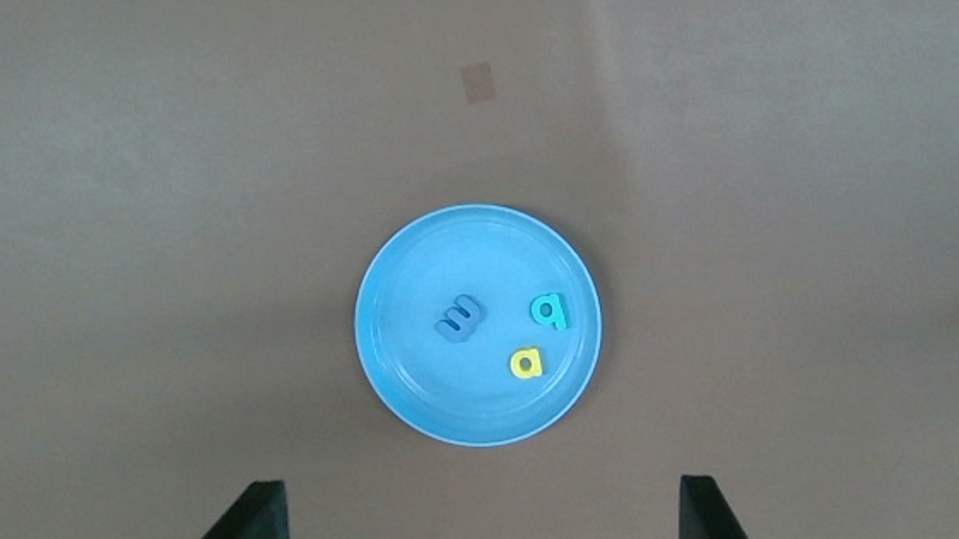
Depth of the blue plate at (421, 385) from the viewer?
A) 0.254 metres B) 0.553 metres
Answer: B) 0.553 metres
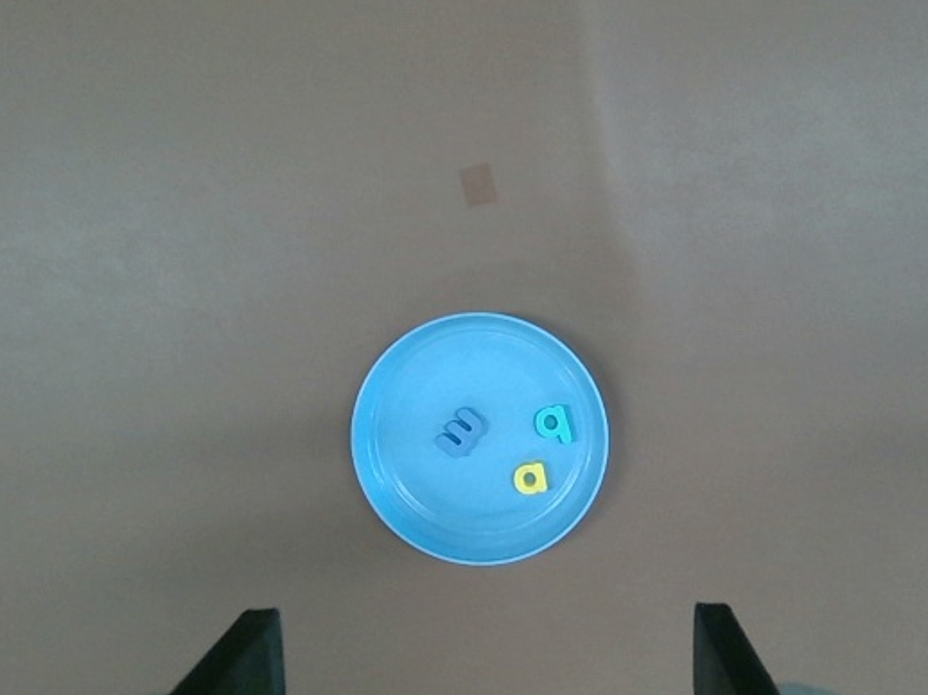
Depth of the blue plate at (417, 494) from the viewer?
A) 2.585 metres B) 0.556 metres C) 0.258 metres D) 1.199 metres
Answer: B) 0.556 metres
